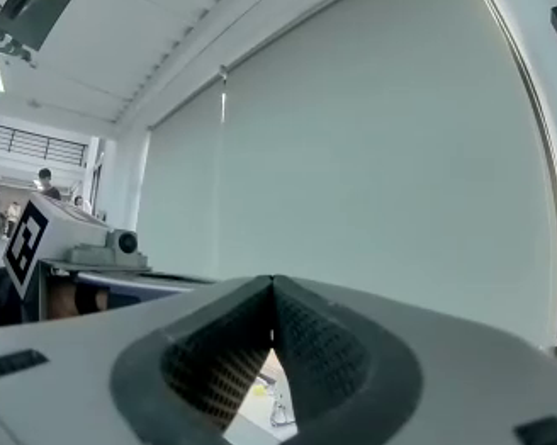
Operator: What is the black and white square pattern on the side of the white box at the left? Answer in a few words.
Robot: A fiducial marker
Operator: Is point (116, 219) more remote from the camera than the grey roller blind at (374, 163)? Answer yes or no.
Robot: Yes.
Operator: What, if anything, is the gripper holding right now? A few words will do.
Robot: Nothing, it's empty
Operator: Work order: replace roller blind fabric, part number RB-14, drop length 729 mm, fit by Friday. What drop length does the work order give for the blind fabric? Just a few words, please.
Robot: 729 mm
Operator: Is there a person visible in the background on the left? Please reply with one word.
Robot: Yes
